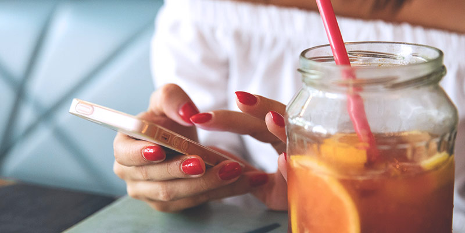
Give an estimate of the overall length of the smartphone. Tell me briefly.
11.4cm.

If I drew a straight line from the lemon slice at 435,161 to the smartphone at 144,131, how long would it be? Tell me briefly.
Approximately 17.4cm.

The smartphone is how far from the camera? Tell me briefly.
Roughly 41.7cm from the viewpoint.

